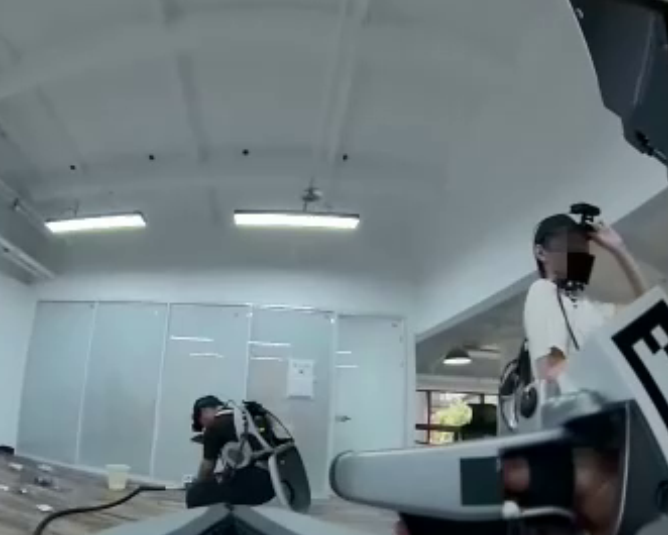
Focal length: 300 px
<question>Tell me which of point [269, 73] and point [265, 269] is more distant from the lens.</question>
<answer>point [265, 269]</answer>
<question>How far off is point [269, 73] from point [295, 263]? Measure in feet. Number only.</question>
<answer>7.8</answer>
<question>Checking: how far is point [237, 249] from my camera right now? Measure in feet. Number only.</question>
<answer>14.0</answer>
